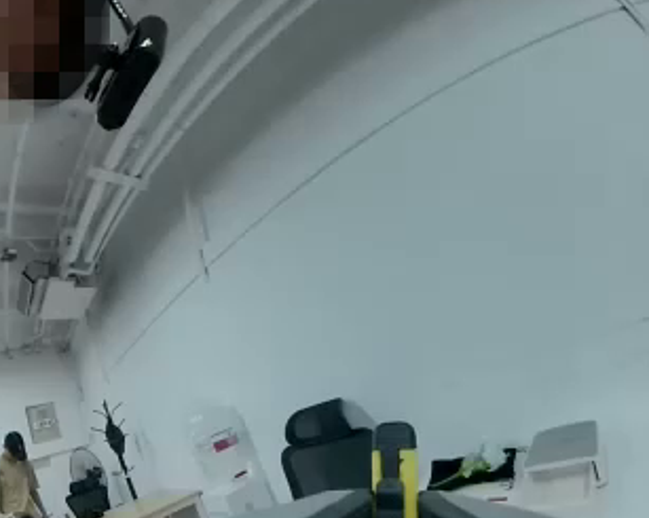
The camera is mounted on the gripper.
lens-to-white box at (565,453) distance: 0.54 m
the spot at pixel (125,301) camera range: 2.84 m
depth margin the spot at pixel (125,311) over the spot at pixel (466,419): 1.86 m
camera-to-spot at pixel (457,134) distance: 1.16 m
